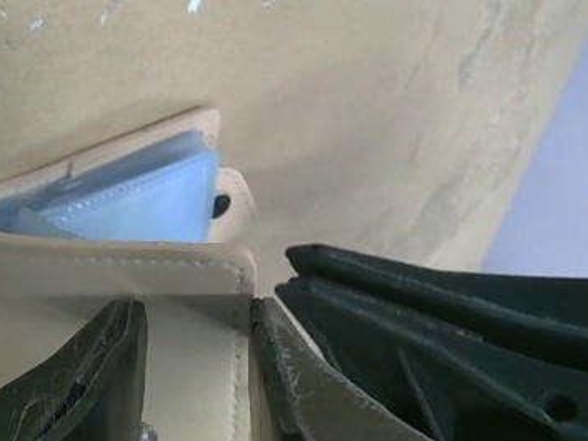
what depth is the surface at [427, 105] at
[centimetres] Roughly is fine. 40
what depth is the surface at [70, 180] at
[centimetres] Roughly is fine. 17
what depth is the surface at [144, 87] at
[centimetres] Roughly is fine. 19
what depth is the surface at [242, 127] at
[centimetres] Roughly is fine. 24
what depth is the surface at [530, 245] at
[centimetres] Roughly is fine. 77
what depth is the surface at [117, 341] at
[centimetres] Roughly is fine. 11
